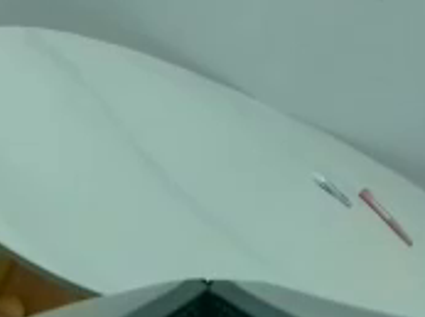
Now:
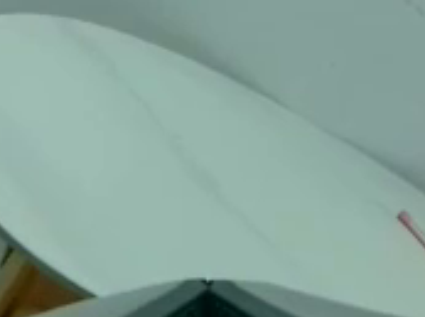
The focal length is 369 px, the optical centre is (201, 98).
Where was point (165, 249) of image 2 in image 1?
[108, 230]
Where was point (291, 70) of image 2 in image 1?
[254, 61]
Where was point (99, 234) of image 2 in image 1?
[47, 218]
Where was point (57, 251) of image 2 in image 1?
[8, 233]
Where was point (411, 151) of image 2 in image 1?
[380, 131]
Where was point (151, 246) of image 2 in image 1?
[94, 228]
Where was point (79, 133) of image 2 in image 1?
[36, 134]
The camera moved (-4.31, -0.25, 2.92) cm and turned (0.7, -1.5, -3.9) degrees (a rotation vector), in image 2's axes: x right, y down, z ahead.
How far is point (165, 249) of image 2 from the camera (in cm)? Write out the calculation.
In image 1: (108, 230)
Lens distortion: too large to triangulate
Depth ≈ 22.1 cm
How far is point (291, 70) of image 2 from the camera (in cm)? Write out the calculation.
In image 1: (254, 61)
Lens distortion: small
With the camera's turn undone = (254, 61) rotated by (-0.7, 1.5, 3.9) degrees = (266, 69)
Shift in x = 266 - 291 = -25 px
Pixels from centre = 266 - 201 = 65 px
Depth = (focal length × move right - pixels from centre × move ahead) / shift = (369 × (-4.31) - 65 × 2.92) / (-25) = (-1590.39 - 189.8) / (-25) = -1780.19 / (-25) = 71.2 cm
